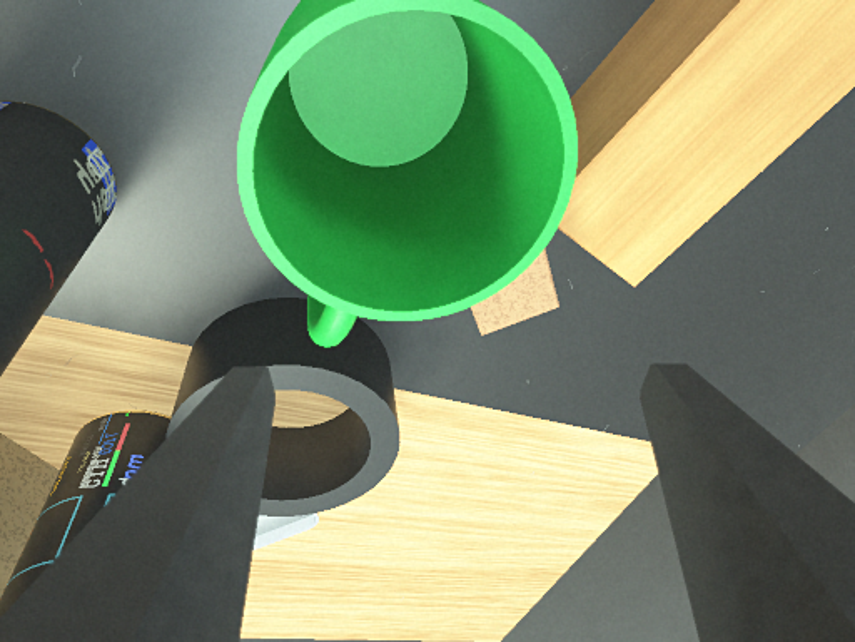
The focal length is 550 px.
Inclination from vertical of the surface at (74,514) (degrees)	0
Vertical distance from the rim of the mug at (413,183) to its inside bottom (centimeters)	10
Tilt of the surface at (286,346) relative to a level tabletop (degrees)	90
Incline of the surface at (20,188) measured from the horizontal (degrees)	90
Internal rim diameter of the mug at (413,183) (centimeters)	7
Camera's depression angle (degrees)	52
